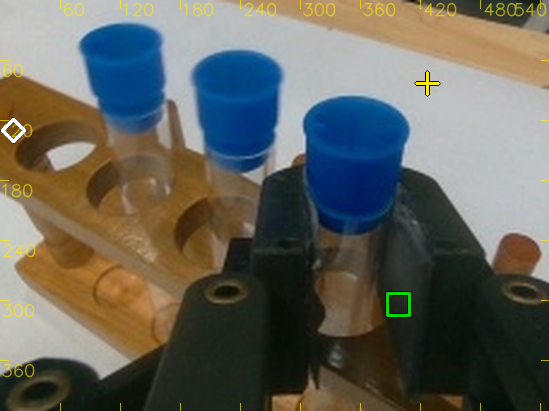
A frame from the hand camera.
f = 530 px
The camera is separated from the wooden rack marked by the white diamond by 152mm.
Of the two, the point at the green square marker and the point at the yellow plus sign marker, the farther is the point at the yellow plus sign marker.
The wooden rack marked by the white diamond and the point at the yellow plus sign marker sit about 223mm from each other.
